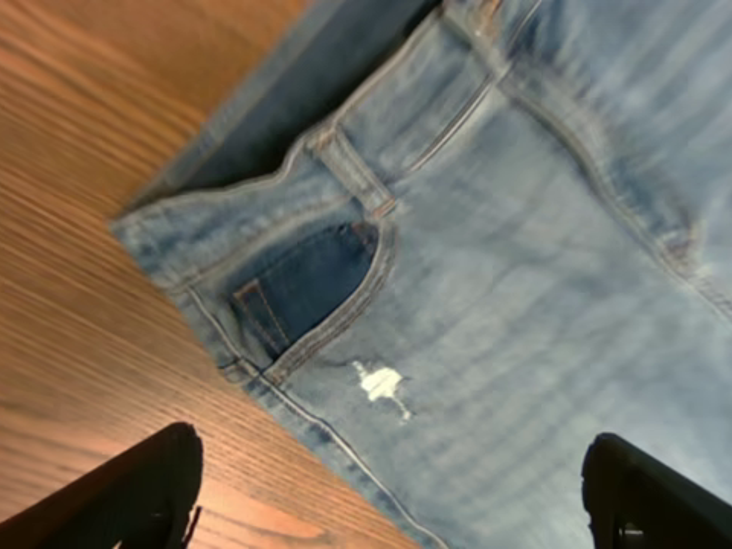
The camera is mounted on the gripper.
1. Range to pixel (574, 449)?
A) 10.9 inches
B) 5.6 inches
A
2. Quick one: depth of pixel (397, 378)?
A) 19.3 inches
B) 36.4 inches
C) 10.2 inches
D) 68.7 inches
C
3. Pixel (609, 61) closer than 17 inches to the lens?
A) No
B) Yes
B
4. Estimate depth: pixel (154, 471).
A) 1.6 inches
B) 3.1 inches
B
